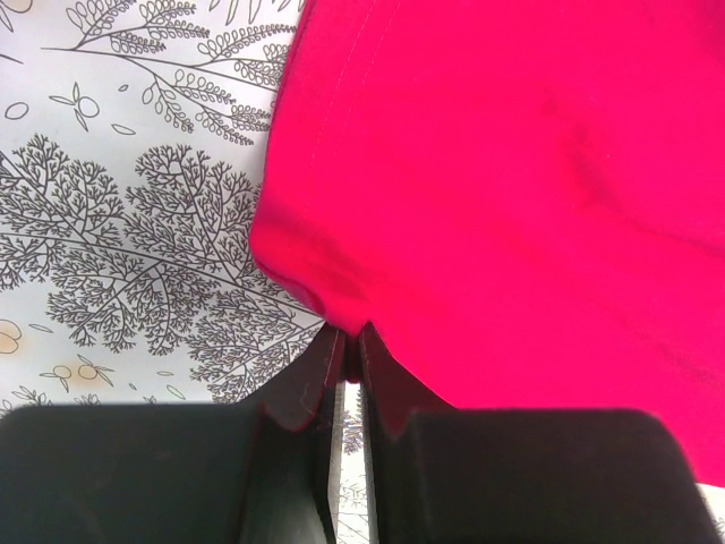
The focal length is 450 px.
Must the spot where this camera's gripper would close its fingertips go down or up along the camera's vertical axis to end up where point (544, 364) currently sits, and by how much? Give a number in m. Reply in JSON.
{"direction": "down", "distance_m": 0.020}

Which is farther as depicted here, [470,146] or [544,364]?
[544,364]

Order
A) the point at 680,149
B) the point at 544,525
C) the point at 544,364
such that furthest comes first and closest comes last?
the point at 544,364 → the point at 680,149 → the point at 544,525

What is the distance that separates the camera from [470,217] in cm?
15.6

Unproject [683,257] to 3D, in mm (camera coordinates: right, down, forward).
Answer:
(130, -7, 173)

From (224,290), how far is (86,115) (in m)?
0.07

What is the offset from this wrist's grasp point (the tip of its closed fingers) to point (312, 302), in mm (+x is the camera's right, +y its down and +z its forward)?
(-14, -9, 13)

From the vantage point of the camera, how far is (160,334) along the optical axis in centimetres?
16.4

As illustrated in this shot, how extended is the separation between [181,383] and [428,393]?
12.2 cm

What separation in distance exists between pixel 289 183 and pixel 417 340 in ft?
0.26

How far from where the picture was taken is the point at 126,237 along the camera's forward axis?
147mm

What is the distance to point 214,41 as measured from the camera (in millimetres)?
125

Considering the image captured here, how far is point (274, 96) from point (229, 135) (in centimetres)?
1.8

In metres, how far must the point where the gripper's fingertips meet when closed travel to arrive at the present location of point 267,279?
0.04

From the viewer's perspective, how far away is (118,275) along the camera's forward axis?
152 mm

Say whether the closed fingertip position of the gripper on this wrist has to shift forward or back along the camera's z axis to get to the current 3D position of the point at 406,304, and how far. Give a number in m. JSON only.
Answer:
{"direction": "forward", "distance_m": 0.020}

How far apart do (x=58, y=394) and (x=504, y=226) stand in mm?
181

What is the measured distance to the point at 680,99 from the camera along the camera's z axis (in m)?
0.14

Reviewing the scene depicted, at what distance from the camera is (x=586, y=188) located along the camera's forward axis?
0.513ft

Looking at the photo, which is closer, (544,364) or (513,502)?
(513,502)

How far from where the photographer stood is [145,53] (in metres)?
0.12

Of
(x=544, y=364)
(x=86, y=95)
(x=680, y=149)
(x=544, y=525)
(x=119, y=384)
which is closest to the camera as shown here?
(x=544, y=525)

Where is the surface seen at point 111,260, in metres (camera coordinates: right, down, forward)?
(-0.082, -0.005, 0.149)

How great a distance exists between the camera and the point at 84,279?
15.1cm

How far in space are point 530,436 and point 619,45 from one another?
0.491 ft

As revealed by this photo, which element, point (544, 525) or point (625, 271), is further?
point (625, 271)

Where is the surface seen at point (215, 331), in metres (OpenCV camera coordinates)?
(-0.051, 0.021, 0.166)
